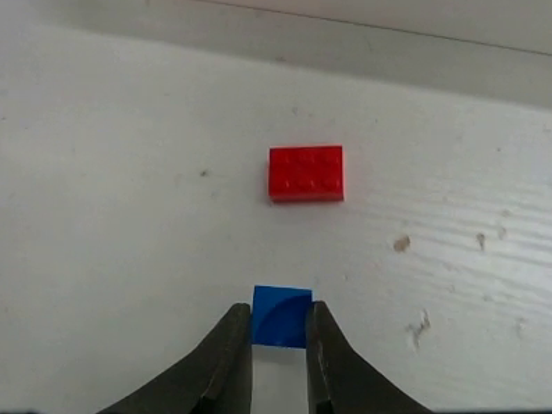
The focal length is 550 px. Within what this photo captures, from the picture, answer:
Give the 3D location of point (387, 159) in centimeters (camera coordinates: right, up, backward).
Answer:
(3.7, 1.6, -18.1)

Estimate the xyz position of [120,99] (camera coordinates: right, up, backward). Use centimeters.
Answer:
(-5.6, 3.9, -20.3)

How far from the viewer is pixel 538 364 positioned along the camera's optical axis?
15.6cm

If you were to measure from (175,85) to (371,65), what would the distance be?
7.0cm

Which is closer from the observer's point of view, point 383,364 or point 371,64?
point 383,364

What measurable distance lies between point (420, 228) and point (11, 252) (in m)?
0.14

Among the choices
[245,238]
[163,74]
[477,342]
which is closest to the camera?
[477,342]

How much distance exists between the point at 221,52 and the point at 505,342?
13.7cm

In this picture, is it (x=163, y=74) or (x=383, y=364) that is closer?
(x=383, y=364)

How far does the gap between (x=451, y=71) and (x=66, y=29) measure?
143 mm

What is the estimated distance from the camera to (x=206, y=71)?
20.1 cm

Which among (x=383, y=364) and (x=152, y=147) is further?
(x=152, y=147)

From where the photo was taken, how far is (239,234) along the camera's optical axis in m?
0.18

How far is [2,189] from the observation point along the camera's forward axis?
201mm

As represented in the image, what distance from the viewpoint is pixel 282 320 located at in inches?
5.83

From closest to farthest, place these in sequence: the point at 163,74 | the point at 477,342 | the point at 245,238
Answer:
the point at 477,342
the point at 245,238
the point at 163,74

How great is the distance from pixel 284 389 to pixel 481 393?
59 millimetres

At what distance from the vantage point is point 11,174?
0.20 meters

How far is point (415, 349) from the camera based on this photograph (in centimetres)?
16.3

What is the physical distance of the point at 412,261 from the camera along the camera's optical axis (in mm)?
170

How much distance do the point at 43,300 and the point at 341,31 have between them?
5.44 inches

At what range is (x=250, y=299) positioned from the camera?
0.17m

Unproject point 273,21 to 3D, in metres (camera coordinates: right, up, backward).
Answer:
(-0.001, 0.066, -0.202)
